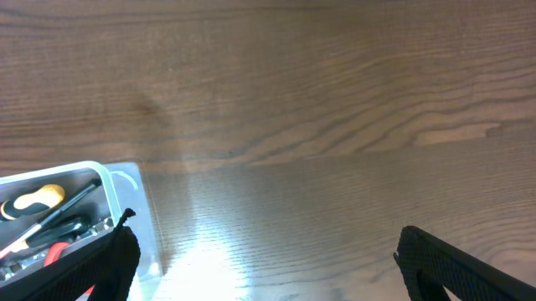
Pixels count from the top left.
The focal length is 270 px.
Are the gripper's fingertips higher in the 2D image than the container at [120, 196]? No.
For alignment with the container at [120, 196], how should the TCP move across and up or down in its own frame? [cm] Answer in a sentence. The alignment correction needed for the container at [120, 196] in the end effector's frame is 19.0 centimeters left and 12.9 centimeters down.
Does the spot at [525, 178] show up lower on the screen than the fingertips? No.
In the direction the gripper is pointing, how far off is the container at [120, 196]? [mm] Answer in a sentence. The approach-axis offset between the TCP and the container at [120, 196] is 220 millimeters.
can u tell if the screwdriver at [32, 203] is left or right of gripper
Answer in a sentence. Relative to my fingers, the screwdriver at [32, 203] is on my left.
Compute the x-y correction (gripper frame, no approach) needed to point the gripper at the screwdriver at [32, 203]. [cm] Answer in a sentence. The in-plane displacement from the gripper axis to the screwdriver at [32, 203] amounts to 27.4 centimeters left and 11.7 centimeters down.
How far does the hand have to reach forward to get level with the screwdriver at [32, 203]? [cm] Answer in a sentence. The screwdriver at [32, 203] lies ahead of the gripper tips, along the gripper axis, by 18.6 centimeters.
